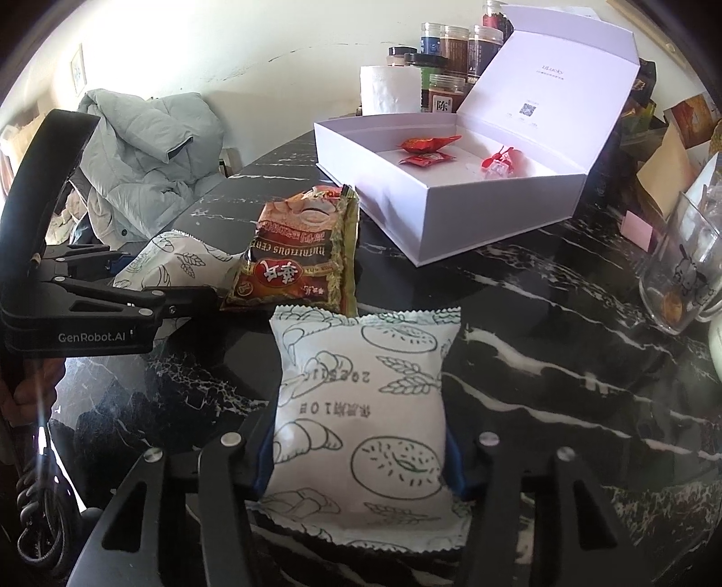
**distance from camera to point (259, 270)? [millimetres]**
about 143 millimetres

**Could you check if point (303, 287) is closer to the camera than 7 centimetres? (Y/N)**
N

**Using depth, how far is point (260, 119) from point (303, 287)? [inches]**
about 30.7 inches

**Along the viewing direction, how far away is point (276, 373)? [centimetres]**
about 13.9 centimetres

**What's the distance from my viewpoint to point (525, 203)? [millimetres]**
about 182 millimetres

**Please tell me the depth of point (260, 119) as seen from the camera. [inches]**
about 24.9 inches

